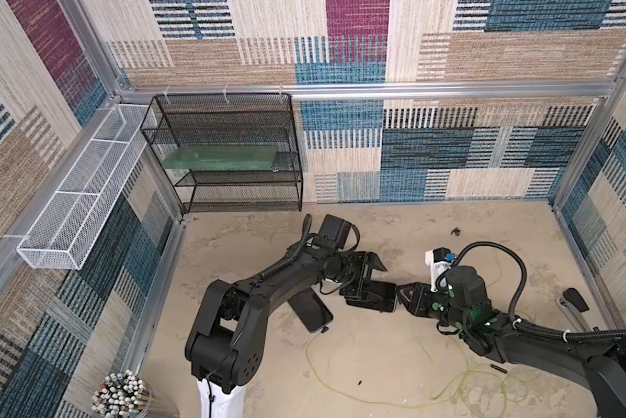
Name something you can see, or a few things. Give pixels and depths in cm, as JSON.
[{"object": "clear cup of coloured sticks", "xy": [124, 398], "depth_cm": 68.4}, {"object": "green board on shelf", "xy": [181, 158], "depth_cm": 104.1}, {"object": "black wire mesh shelf", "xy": [229, 150], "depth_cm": 109.3}, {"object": "white wire mesh basket", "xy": [101, 166], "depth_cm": 84.2}]
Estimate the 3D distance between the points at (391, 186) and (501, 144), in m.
0.336
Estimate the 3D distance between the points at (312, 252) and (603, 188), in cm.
82.4
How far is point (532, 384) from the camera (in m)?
0.880
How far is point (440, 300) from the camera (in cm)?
78.5
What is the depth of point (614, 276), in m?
1.023
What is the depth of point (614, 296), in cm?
102.6
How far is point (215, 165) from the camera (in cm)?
97.4
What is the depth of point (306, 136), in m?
1.091
